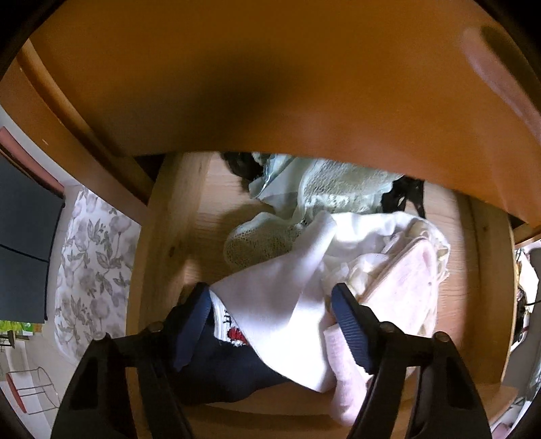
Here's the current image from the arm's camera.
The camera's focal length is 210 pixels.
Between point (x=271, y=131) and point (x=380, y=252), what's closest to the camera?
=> Checking point (x=271, y=131) against point (x=380, y=252), the one with less depth is point (x=271, y=131).
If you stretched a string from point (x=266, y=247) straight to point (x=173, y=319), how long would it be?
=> A straight line from point (x=266, y=247) to point (x=173, y=319) would be 8.6 cm long.
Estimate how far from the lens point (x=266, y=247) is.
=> From where the picture was taken, point (x=266, y=247) is about 15.2 cm away.
